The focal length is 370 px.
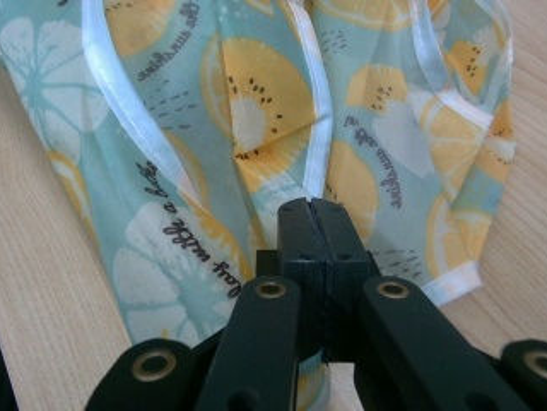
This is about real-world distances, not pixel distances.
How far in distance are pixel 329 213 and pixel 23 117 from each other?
0.509 feet

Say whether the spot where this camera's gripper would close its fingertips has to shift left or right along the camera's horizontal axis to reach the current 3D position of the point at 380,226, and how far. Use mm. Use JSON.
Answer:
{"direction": "right", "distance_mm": 24}

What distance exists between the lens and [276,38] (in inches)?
5.10

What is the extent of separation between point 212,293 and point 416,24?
126 mm

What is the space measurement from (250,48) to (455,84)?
0.292 feet

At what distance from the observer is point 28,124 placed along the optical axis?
0.558 feet

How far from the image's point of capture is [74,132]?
0.119m

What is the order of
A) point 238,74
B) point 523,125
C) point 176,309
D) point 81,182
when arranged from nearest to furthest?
point 176,309, point 81,182, point 238,74, point 523,125

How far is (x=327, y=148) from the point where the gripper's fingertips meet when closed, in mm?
31

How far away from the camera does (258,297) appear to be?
70mm

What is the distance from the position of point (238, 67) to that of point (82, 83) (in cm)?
5.3

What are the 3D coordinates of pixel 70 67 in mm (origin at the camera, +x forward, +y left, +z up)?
(121, 66, 45)

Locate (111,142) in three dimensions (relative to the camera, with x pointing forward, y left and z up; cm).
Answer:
(11.0, 4.8, 1.9)

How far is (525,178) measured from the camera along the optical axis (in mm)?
154

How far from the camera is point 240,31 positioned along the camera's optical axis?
0.138 metres

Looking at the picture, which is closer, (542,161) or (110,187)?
(110,187)

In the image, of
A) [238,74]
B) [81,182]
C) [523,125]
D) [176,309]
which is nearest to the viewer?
[176,309]

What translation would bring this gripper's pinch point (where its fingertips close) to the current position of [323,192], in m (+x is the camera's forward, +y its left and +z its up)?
(0.012, -0.007, 0.011)

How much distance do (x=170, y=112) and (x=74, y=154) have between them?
33mm

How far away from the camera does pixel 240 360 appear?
0.176ft

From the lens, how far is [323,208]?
10.6 centimetres

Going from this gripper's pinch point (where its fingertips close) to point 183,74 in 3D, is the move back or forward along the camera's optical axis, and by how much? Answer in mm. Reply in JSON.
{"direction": "forward", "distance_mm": 24}

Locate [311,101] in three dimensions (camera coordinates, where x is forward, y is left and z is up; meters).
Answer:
(0.130, -0.013, 0.036)

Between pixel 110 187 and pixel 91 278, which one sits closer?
pixel 110 187

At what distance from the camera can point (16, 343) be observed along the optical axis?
126 mm

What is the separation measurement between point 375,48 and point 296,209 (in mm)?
75

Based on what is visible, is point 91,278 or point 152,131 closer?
point 152,131
